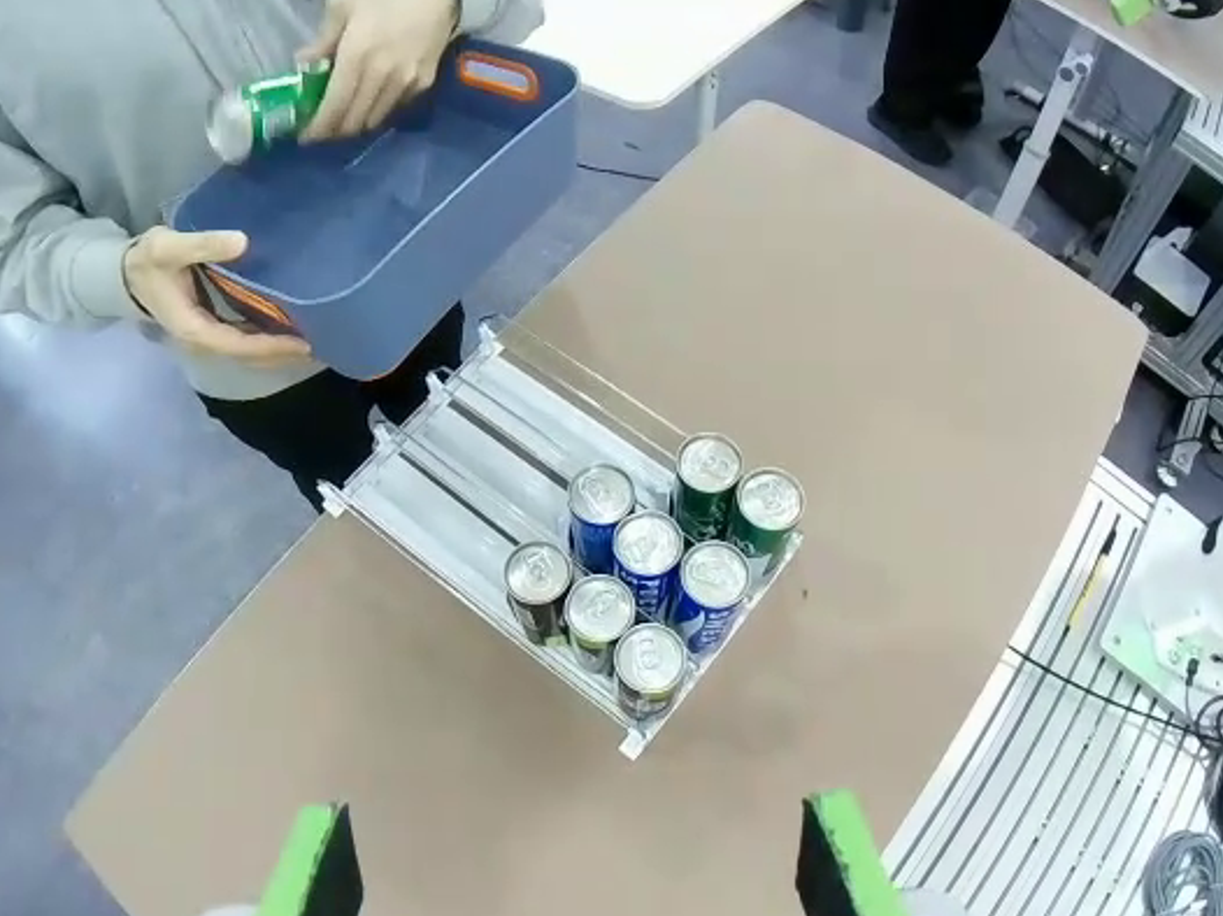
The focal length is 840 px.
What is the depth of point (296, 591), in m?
0.755
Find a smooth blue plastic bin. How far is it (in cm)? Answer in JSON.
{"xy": [373, 231], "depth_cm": 63.9}
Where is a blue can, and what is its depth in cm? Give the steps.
Location: (712, 570)
Opposite edges: (681, 594), (741, 602)
Size in pixels = √((741 - 681)² + (602 - 594)²) = 61 px
True size ≈ 4.4 cm
Depth = focal length × true size / size in pixels = 840 × 4.4 / 61 = 60.6 cm
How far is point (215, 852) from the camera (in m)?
0.666
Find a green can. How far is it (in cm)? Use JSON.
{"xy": [268, 110], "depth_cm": 49.9}
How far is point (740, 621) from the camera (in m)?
0.717
